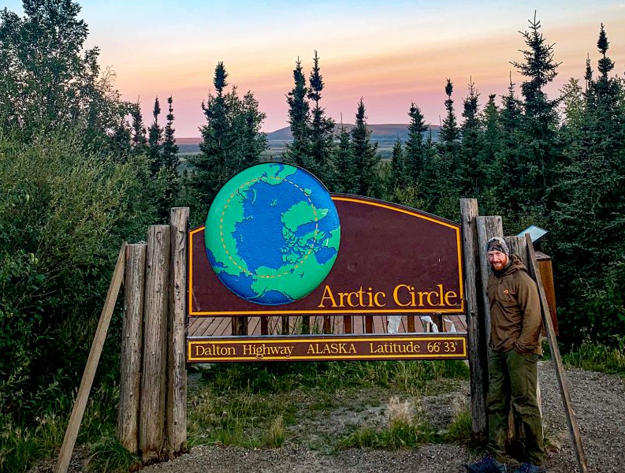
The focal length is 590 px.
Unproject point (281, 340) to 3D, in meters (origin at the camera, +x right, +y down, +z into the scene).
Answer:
(-0.31, 1.06, 6.03)

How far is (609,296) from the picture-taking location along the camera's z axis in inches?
488

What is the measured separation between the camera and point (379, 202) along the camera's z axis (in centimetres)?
602

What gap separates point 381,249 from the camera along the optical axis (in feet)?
20.0

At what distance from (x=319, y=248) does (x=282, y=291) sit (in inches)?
23.0

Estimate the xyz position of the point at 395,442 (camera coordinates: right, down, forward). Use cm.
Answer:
(87, 216, 612)

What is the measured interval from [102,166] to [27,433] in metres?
11.0

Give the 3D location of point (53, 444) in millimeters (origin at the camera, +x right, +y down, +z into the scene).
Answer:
(-2772, 2223, 6329)

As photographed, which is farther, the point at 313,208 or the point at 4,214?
the point at 4,214

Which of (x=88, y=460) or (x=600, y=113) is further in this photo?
(x=600, y=113)

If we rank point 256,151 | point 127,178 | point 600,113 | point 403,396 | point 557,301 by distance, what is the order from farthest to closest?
point 256,151
point 600,113
point 557,301
point 127,178
point 403,396

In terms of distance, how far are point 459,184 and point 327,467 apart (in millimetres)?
34850

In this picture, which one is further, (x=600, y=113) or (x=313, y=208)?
(x=600, y=113)

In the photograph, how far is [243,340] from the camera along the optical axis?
6057mm

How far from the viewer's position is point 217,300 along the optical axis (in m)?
6.12

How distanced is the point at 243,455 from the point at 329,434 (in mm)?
1135

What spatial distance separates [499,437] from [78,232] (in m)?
7.71

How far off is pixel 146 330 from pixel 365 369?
173 inches

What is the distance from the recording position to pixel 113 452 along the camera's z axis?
5.84 m

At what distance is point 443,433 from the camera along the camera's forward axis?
6303mm

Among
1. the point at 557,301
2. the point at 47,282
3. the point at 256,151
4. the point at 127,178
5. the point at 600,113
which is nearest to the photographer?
the point at 47,282

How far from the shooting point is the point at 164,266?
6.11 metres

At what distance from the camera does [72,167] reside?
1305cm
